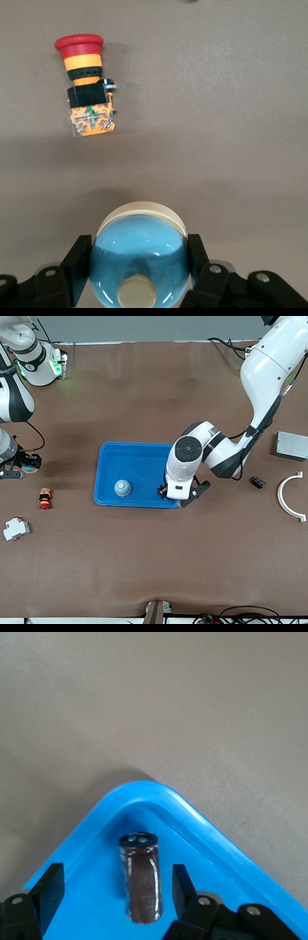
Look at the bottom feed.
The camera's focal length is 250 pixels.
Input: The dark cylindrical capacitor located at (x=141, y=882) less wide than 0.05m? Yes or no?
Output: yes
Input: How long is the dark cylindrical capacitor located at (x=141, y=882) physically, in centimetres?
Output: 6.3cm
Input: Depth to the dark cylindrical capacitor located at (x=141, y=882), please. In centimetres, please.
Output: 17.0cm
